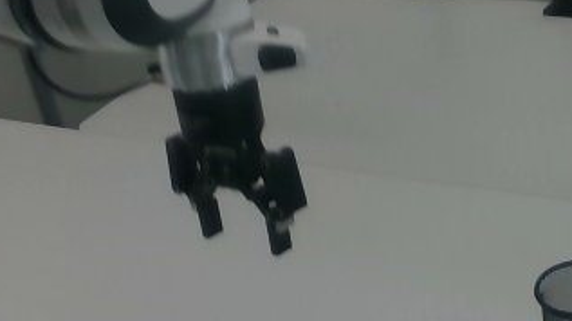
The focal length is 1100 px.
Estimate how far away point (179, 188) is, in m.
1.047
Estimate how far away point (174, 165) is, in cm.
103.6
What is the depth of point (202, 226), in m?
1.052
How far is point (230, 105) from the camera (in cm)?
94.5
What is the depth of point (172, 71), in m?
0.927
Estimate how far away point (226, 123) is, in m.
0.948
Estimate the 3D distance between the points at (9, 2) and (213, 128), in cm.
19.3
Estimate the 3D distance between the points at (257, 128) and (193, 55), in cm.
9.2
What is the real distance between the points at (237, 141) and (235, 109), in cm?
2.9
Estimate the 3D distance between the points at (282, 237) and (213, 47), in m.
0.184
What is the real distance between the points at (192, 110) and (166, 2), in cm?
13.6
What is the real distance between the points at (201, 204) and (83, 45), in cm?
22.6
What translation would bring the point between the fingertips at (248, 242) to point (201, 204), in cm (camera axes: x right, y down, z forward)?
-4.6, -3.6, 0.5
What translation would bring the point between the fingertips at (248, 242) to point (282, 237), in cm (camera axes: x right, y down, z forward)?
3.8, -0.5, -4.6
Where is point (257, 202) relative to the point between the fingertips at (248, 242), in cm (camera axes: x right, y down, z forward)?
1.6, -3.6, -5.5
